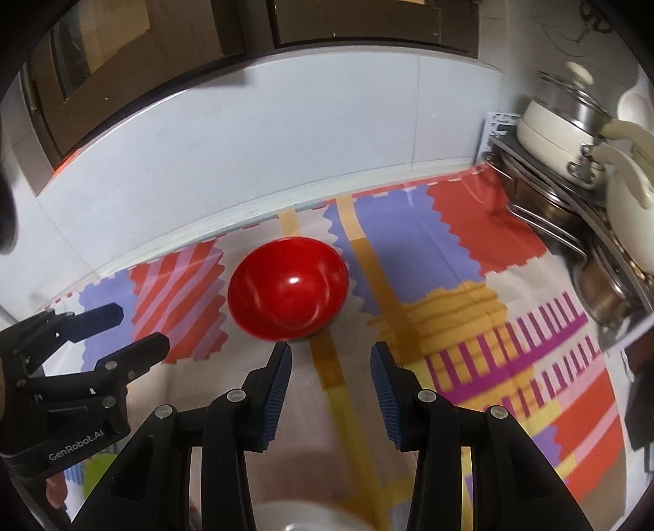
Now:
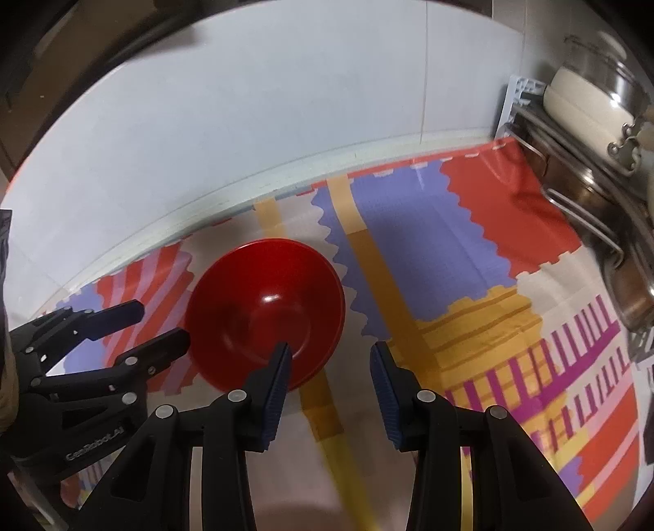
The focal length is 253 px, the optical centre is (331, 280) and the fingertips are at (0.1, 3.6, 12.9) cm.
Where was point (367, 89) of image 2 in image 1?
[370, 129]
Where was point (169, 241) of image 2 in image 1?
[205, 238]
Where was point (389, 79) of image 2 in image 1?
[387, 120]
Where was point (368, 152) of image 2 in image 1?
[368, 177]
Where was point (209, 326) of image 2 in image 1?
[245, 298]
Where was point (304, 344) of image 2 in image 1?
[315, 315]
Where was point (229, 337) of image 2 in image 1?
[259, 309]
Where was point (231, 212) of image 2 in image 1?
[260, 219]
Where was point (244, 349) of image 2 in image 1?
[270, 317]
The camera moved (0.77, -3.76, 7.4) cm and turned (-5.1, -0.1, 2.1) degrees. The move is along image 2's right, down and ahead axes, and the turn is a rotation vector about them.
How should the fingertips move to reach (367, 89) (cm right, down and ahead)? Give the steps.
In image 1: (370, 129)
Lens distortion: too large to triangulate
Depth ≈ 20.4 cm
Right of the camera ≈ 3.8 cm
Down from the camera ≈ -19.8 cm
From the fingertips = (right, down, depth) - fingertips = (3.8, -19.8, 20.4) - (0.1, 3.6, 12.9) = (3.7, -23.4, 7.5) cm
Between the fingers? no
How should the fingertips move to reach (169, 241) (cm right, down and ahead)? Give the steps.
In image 1: (205, 238)
Lens distortion: too large to triangulate
Depth ≈ 25.7 cm
Right of the camera ≈ -19.6 cm
Down from the camera ≈ -4.8 cm
From the fingertips = (right, down, depth) - fingertips = (-19.6, -4.8, 25.7) - (0.1, 3.6, 12.9) = (-19.7, -8.4, 12.8) cm
Between the fingers? no
